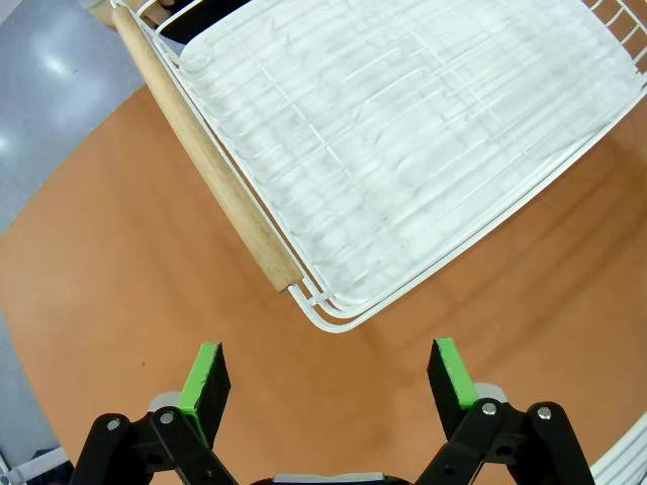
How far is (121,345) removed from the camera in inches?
12.30

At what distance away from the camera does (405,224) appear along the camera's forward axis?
0.960 ft

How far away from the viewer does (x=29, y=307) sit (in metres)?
0.332

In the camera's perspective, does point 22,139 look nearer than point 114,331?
No

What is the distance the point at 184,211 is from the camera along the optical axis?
1.046 feet

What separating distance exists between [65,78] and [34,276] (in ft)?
4.888

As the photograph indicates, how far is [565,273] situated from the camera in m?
0.269

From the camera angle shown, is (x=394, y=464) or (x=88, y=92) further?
(x=88, y=92)

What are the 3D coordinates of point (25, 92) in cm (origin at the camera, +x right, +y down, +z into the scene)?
(-150.1, -78.6, 128.8)

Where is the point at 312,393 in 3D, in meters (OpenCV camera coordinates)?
(-0.008, 0.120, 0.287)

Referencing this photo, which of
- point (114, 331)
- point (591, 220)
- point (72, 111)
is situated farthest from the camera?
point (72, 111)

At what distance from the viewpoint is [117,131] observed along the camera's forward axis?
0.340 meters

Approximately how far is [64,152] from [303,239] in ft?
4.713

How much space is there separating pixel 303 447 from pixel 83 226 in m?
0.310

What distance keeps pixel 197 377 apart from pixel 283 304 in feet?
0.597

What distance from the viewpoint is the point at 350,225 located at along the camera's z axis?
0.976 feet

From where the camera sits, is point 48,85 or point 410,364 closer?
point 410,364

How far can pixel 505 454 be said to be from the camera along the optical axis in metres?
0.091

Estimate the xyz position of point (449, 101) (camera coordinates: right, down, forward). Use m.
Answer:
(0.113, -0.131, 0.298)

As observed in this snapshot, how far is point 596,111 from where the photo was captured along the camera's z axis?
0.917 feet

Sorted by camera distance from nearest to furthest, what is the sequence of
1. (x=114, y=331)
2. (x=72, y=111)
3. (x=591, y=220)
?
(x=591, y=220)
(x=114, y=331)
(x=72, y=111)

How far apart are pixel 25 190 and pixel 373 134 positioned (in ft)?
5.318

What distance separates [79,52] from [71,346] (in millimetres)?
1637
